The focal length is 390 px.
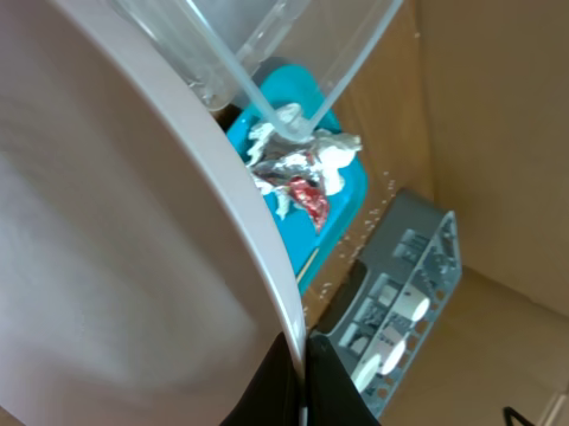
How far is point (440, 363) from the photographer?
3.773 ft

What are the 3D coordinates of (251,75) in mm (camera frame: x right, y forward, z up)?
(-29, 348, 124)

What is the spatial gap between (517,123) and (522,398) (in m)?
0.868

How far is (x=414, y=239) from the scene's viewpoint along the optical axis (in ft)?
2.278

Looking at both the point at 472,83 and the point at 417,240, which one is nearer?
the point at 472,83

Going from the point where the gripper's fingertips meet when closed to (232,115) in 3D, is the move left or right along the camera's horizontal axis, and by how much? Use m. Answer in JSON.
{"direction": "left", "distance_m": 0.051}

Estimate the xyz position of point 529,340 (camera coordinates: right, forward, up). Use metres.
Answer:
(0.714, 1.079, -0.371)

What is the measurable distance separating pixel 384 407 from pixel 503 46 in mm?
963

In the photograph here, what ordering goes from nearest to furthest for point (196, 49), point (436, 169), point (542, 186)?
point (196, 49), point (542, 186), point (436, 169)

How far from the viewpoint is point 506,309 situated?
112.6cm

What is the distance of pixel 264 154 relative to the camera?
391 millimetres

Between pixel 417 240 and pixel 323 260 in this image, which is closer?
pixel 323 260

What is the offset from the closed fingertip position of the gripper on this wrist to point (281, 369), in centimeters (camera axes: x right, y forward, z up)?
(-0.4, -2.3, 0.5)

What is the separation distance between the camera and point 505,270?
1.026 m

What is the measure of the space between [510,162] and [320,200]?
424 mm

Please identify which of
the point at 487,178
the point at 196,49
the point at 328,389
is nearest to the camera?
the point at 328,389

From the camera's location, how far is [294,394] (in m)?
0.073

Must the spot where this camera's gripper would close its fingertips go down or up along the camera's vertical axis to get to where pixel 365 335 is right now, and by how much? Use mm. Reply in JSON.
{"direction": "down", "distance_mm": 183}

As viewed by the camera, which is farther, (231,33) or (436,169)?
(436,169)

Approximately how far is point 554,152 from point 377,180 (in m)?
0.271

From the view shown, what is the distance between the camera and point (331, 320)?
2.296 ft

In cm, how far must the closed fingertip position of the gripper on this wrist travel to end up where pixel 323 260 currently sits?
48.7

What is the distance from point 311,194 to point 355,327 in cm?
35.6

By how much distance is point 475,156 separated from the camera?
698mm

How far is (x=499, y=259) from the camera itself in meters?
0.991

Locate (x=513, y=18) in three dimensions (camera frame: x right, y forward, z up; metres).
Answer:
(0.272, 0.441, 0.232)

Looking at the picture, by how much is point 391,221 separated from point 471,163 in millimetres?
194
